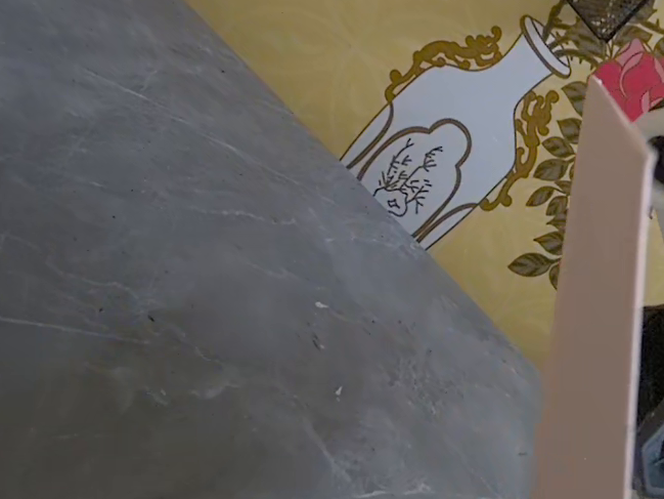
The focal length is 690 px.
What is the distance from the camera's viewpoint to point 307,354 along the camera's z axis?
451 mm

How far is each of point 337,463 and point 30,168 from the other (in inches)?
8.10

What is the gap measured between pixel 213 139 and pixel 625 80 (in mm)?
361

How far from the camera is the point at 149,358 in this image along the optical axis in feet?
1.24

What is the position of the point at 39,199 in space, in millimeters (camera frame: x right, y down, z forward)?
(-129, -22, 409)

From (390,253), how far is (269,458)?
0.25 m

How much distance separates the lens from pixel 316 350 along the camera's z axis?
18.03 inches

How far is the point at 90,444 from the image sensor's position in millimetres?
332

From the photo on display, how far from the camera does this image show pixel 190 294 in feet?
1.40

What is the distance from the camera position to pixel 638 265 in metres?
0.08

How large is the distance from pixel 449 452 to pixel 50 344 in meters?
0.24

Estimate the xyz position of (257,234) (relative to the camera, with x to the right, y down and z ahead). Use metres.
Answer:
(-0.041, -0.009, 0.500)

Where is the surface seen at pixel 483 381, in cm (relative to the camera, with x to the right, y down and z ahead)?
(12.2, 10.1, 55.8)

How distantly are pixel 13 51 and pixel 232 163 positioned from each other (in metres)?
0.13

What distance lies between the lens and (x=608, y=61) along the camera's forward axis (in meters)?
0.61

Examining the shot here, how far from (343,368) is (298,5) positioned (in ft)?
1.25

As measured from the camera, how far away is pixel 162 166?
1.608 feet

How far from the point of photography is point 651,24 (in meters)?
0.59
